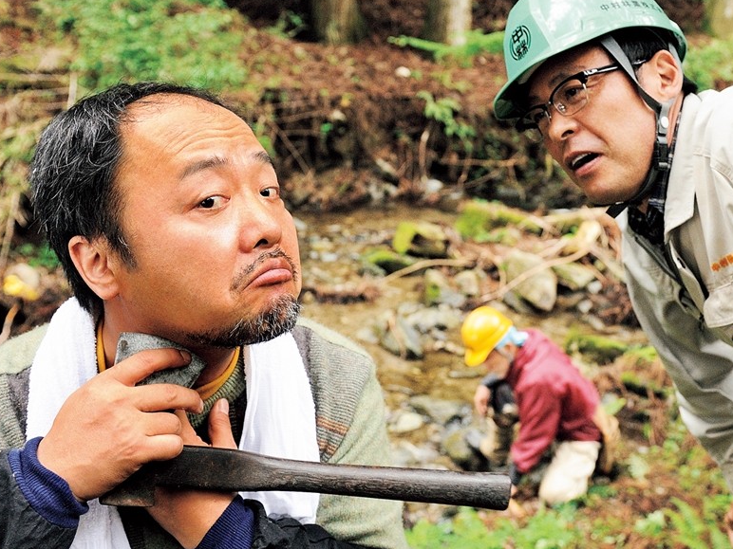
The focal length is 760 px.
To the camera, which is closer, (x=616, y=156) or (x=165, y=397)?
(x=165, y=397)

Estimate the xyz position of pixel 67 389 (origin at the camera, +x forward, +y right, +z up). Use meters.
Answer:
(1.90, -0.72, -0.28)

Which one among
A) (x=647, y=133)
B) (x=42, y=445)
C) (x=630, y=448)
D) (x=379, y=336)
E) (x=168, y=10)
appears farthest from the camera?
(x=168, y=10)

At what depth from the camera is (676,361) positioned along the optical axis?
2799 mm

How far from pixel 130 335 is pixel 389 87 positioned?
8.96 metres

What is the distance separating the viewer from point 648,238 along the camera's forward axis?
2.50m

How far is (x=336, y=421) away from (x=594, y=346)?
16.4ft

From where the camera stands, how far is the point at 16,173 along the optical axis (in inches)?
297

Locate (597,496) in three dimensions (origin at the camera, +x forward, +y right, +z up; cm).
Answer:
(479, 148, -142)

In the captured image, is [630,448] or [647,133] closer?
[647,133]

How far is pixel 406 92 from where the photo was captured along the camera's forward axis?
33.6 feet

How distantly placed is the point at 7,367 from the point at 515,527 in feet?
10.5

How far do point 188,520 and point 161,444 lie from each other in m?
0.23

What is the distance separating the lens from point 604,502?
4.68 m

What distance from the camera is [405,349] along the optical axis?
6.93 meters

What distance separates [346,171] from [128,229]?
8.30 meters

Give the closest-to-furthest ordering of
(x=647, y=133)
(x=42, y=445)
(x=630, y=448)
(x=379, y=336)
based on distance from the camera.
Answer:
(x=42, y=445), (x=647, y=133), (x=630, y=448), (x=379, y=336)

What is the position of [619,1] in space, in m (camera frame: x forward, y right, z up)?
(2.42, 0.84, 0.90)

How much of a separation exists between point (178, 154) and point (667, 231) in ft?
4.78

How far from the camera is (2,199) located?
7.47 metres

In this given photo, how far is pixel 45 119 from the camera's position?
318 inches

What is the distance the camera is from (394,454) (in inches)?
221
